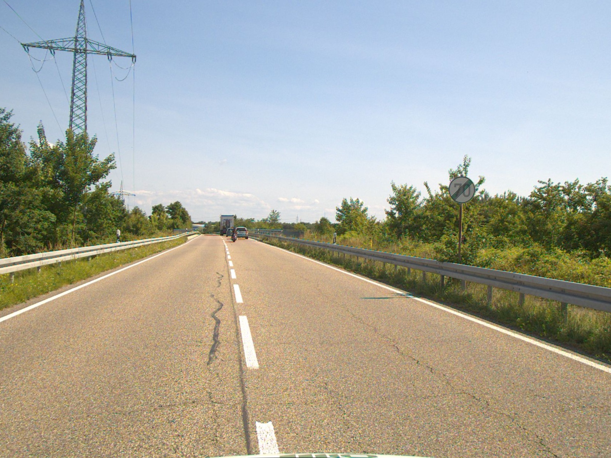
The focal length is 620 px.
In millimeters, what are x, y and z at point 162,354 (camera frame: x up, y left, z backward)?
(-1435, 1717, -7386)

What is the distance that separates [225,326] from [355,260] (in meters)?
14.7

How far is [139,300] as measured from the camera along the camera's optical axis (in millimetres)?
12608

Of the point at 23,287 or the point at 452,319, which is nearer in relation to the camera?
the point at 452,319

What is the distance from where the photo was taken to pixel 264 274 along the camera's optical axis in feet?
65.5

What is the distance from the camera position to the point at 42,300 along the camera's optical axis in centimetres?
1230

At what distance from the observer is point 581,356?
7.50 m

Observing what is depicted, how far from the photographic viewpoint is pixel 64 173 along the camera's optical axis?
135ft

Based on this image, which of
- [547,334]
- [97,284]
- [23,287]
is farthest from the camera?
[97,284]

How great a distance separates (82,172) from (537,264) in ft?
103

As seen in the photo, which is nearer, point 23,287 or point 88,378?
point 88,378

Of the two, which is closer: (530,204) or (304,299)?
(304,299)

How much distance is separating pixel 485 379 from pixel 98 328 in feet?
18.4

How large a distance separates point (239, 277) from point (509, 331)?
10.9 metres

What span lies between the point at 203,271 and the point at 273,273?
2.64 metres

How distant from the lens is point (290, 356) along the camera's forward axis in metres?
7.35

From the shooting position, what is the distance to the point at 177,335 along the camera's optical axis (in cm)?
867

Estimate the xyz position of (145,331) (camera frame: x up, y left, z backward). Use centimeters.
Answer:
(-143, 234, -895)

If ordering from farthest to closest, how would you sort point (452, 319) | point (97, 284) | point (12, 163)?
point (12, 163)
point (97, 284)
point (452, 319)

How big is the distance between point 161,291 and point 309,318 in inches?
210

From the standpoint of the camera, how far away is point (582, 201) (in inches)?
992

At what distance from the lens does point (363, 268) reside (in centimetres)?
2076

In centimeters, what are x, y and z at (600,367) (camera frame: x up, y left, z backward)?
(-145, -325, -684)
